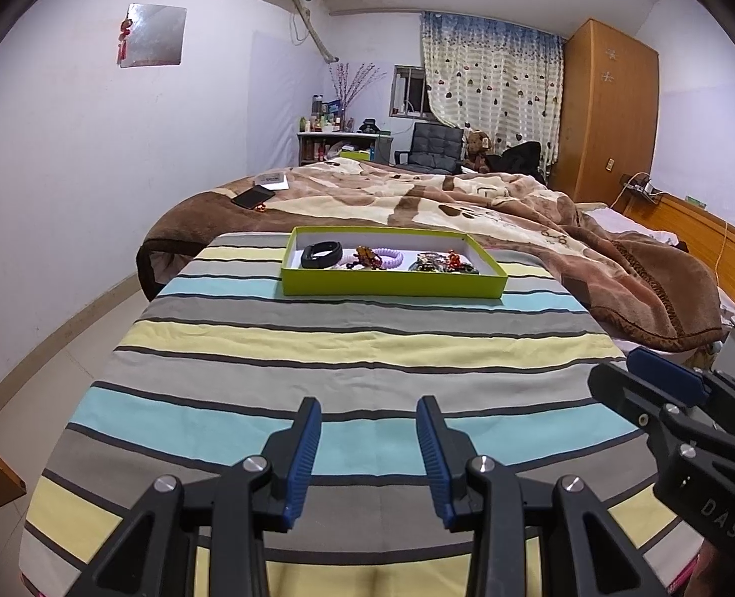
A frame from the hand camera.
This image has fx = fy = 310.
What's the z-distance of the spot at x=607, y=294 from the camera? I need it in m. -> Somewhere near 0.574 meters.
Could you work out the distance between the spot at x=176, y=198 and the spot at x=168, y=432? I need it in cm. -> roughly 168.3 centimeters
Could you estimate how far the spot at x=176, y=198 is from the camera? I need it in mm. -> It's about 1418 millimeters away.
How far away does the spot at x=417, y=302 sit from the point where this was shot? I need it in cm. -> Its depth is about 35.0 centimeters.
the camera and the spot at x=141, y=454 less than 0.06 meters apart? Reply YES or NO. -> NO
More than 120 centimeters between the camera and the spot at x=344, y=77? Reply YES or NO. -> YES
